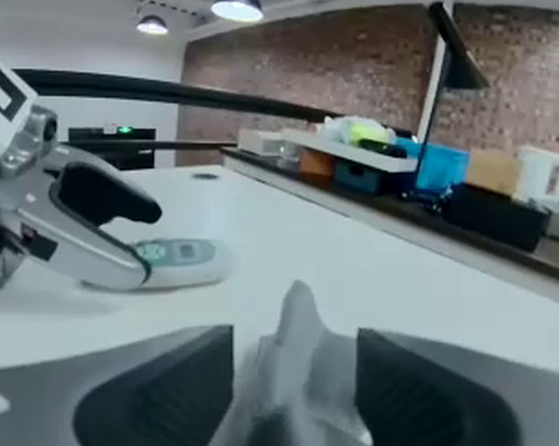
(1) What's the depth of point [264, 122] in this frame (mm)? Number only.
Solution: 3957
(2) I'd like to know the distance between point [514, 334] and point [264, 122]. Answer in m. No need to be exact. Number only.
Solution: 4.12
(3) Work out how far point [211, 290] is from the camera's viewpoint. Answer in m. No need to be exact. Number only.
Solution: 0.23
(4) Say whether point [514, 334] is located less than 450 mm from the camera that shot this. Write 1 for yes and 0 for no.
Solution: 1
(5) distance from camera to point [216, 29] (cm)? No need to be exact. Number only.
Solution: 434
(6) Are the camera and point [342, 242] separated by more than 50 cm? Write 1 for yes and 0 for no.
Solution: 0
